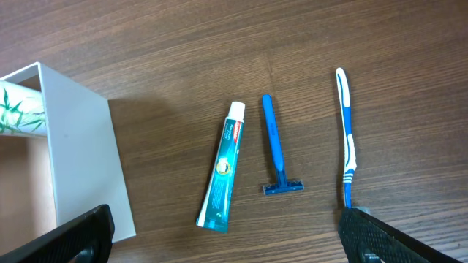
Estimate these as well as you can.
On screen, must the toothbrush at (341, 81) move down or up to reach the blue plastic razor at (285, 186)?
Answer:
Down.
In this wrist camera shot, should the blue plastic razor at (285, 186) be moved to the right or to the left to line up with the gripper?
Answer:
Left.
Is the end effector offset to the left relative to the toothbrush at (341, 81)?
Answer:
Yes.
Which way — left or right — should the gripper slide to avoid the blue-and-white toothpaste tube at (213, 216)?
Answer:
Right.
